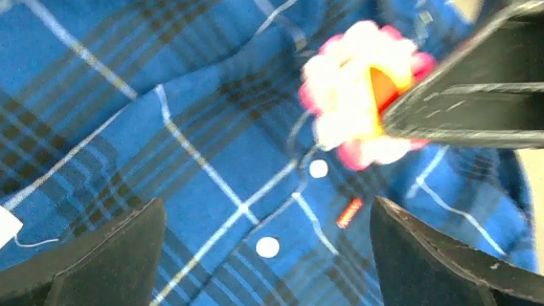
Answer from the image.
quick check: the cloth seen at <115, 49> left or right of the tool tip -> Confirmed: left.
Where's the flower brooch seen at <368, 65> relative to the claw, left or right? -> My answer: right.
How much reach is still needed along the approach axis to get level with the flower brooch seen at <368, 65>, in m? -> Around 0.074m forward.
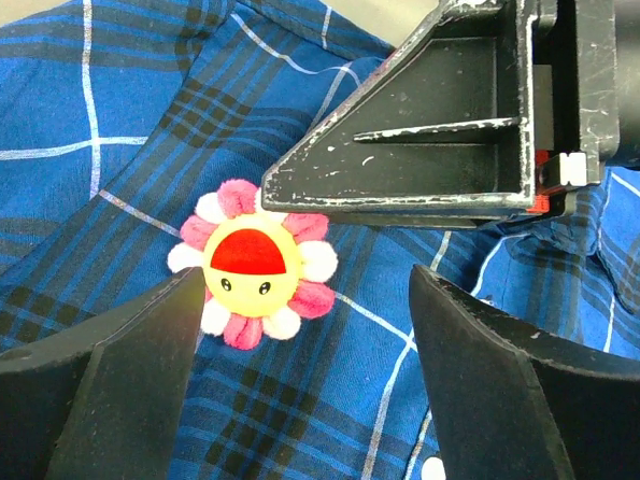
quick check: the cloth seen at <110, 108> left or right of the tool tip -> Confirmed: left.
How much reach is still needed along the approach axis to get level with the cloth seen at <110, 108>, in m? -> Around 0.070m forward.
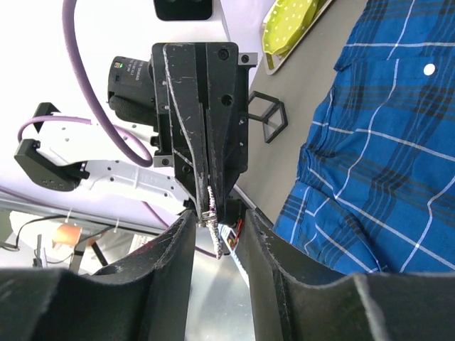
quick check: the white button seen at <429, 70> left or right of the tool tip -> Confirmed: right.
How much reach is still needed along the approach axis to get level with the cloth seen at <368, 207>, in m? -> Around 0.113m forward.
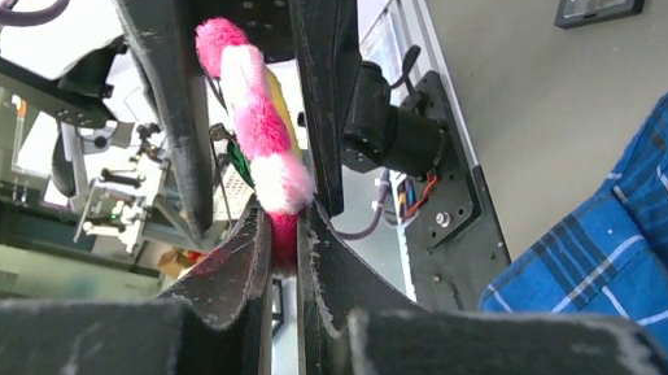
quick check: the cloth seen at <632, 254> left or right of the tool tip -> Confirmed: right.
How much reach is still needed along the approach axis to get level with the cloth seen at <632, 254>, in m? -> Around 0.052m forward.
